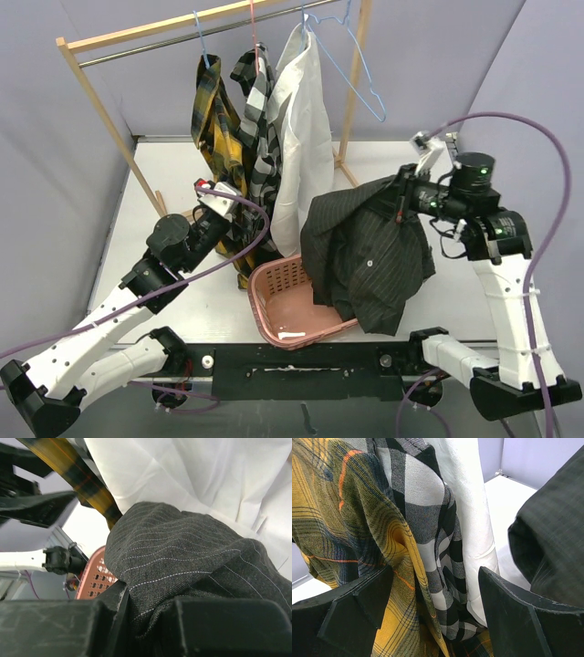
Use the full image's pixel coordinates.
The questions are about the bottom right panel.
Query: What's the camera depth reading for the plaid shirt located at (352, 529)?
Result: 0.113m
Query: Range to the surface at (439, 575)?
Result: 0.206m
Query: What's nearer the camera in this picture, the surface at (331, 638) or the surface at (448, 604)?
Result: the surface at (331, 638)
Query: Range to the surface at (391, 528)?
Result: 0.115m
